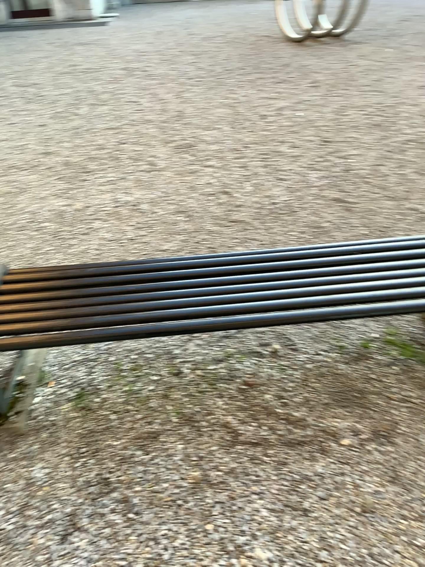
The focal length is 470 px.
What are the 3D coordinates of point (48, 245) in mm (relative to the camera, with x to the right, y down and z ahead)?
(-1094, -212, 3143)

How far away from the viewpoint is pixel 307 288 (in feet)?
5.96

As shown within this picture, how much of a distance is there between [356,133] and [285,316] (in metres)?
3.78

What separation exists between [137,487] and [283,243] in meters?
1.87

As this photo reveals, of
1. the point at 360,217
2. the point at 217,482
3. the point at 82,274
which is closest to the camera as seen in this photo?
the point at 217,482

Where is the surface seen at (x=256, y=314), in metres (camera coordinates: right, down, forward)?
(0.16, 0.13, 1.70)

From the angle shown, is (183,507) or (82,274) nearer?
(183,507)

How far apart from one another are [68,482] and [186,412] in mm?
511

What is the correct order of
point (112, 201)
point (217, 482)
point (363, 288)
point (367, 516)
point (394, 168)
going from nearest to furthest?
point (367, 516)
point (217, 482)
point (363, 288)
point (112, 201)
point (394, 168)

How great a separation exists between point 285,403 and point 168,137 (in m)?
3.69

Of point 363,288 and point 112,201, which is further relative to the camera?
point 112,201

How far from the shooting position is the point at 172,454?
5.78ft

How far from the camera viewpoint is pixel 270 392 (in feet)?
6.56

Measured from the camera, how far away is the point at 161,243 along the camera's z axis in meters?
3.12

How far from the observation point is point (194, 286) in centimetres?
187

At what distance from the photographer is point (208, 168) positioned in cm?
420

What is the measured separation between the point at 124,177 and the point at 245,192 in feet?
3.69

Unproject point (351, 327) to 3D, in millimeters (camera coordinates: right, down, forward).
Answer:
(708, 254, 2359)

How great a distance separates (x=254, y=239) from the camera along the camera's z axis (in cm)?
312

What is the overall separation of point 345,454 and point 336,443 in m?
0.06

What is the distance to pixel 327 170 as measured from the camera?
407cm

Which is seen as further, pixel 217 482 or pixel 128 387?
pixel 128 387

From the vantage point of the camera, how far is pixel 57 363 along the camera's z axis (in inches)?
85.1
